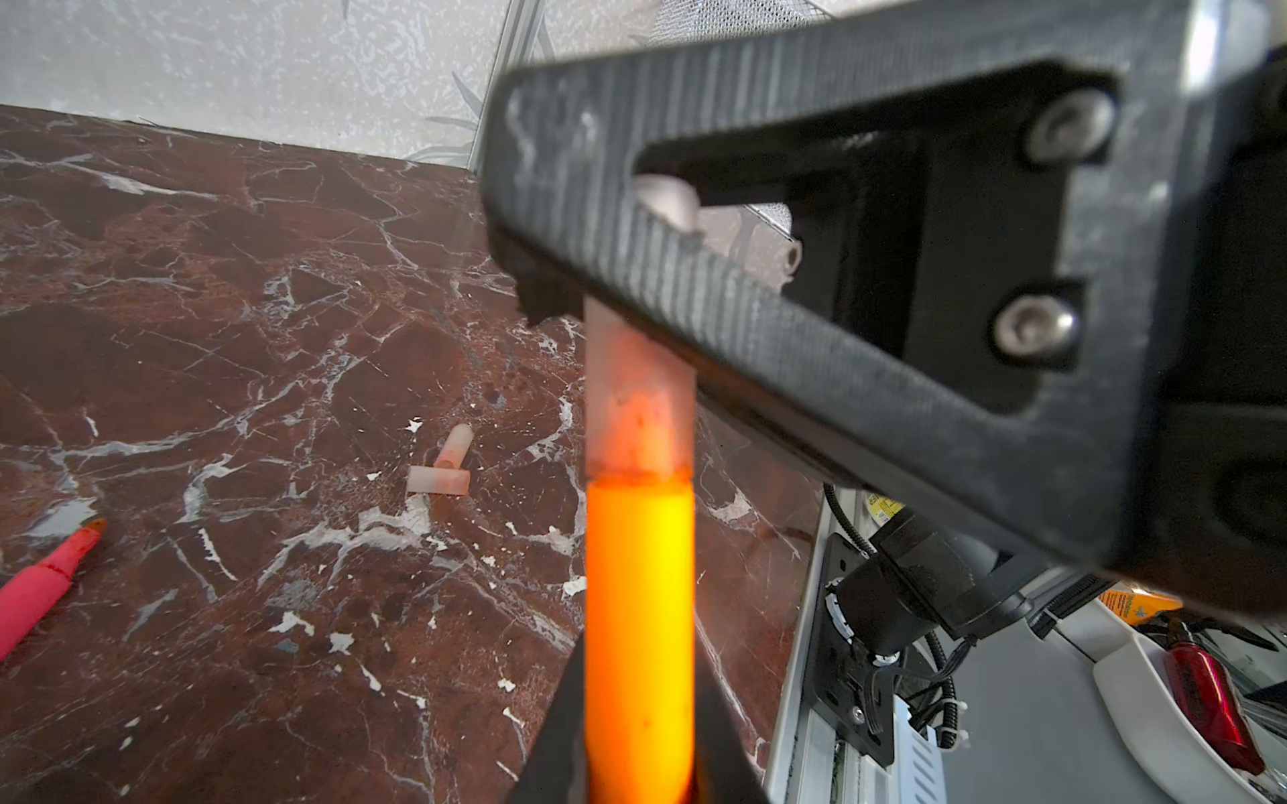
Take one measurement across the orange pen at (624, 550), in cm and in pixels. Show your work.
Real span ~ 1.4 cm
Edge pixels: (586, 550), (694, 550)
Span in pixels = 694 - 586 = 108 px
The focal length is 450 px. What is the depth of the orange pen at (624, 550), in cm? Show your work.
Distance from the camera = focal length * real span / span in pixels = 450 * 1.4 / 108 = 5.8 cm
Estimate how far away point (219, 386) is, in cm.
27.3
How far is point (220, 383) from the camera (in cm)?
27.4
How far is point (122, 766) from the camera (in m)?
0.16
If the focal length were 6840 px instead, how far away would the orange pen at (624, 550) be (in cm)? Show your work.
Distance from the camera = focal length * real span / span in pixels = 6840 * 1.4 / 108 = 88.7 cm
